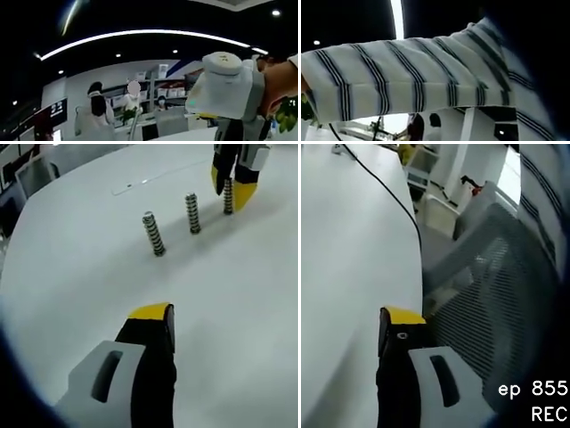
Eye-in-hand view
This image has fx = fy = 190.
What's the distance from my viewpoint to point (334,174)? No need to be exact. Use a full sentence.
Point (334,174) is at a depth of 523 mm.
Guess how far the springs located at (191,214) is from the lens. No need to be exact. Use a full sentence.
In camera coordinates, the springs located at (191,214) have a depth of 222 mm.
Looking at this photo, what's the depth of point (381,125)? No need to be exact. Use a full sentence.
Point (381,125) is at a depth of 2400 mm.
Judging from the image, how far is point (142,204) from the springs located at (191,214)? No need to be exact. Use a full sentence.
The actual distance between point (142,204) and the springs located at (191,214) is close to 158 mm.
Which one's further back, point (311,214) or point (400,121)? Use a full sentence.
Between point (311,214) and point (400,121), the object deeper in the scene is point (400,121).
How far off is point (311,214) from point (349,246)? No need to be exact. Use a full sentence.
Measured point to point, point (349,246) and point (311,214) are 91 mm apart.
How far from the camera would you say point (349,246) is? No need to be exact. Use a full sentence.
From the viewpoint of this photo, point (349,246) is 260 mm away.
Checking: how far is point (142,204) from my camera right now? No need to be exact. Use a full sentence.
The range from the camera to point (142,204) is 283 mm.
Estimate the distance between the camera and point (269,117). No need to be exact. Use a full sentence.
The camera is separated from point (269,117) by 209 mm.
